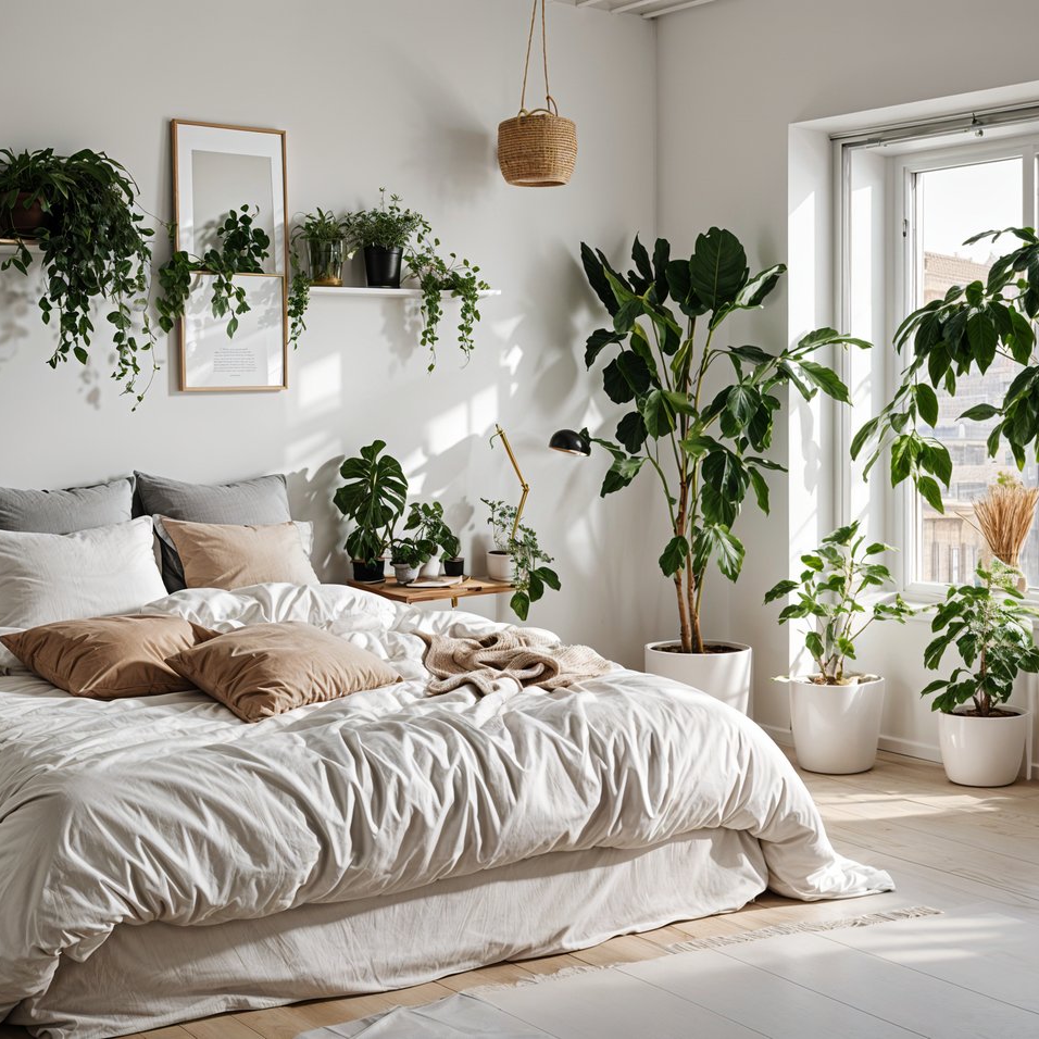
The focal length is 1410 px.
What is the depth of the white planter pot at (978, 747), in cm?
464.5
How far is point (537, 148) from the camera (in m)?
5.000
